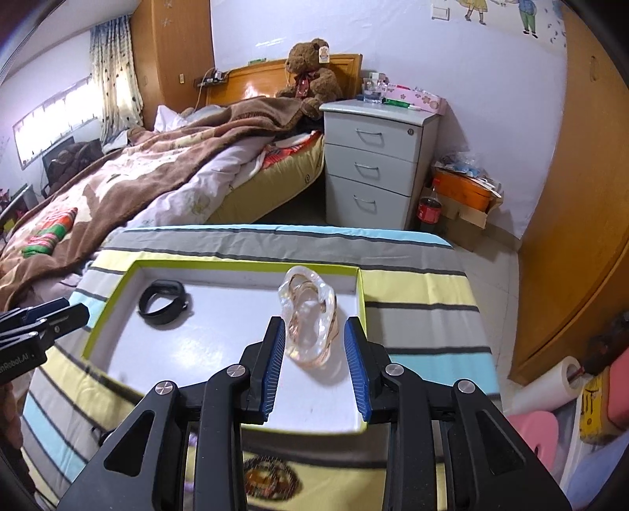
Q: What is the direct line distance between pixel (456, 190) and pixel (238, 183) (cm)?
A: ~86.9 centimetres
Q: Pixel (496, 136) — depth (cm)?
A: About 76.4 centimetres.
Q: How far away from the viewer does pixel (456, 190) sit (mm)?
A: I'd say 873 millimetres.
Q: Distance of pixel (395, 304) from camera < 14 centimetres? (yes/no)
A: No.
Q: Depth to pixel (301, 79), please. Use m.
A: I'd say 0.884 metres.
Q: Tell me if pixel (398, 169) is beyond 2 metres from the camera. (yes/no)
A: No.
